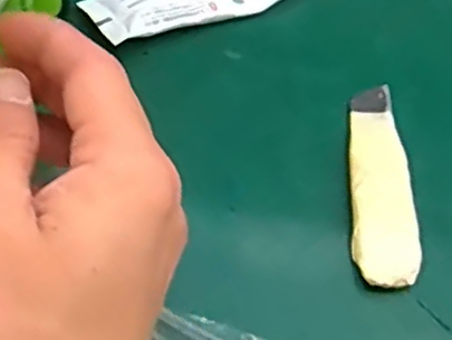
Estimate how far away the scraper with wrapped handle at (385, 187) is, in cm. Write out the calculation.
Opposite edges: (364, 91), (391, 290)
Real span ≈ 8.0 cm
Apparent span = √((391 - 364)² + (290 - 91)²) = 201 px
Focal length ≈ 730 px
Distance = focal length · real span / apparent span = 730 · 8.0 / 201 = 29.1 cm
